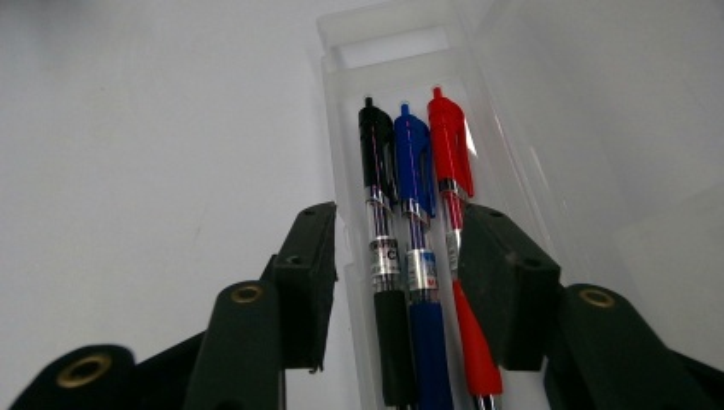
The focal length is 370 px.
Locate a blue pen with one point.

(414,212)

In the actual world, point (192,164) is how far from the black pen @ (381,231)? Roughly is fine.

109 millimeters or so.

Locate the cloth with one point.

I don't see the cloth anywhere in the frame.

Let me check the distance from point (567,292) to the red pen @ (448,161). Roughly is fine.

~99 millimeters

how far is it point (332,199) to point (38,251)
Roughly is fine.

Around 148 millimeters, point to point.

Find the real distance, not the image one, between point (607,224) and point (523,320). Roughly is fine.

Straight line: 105 millimeters.

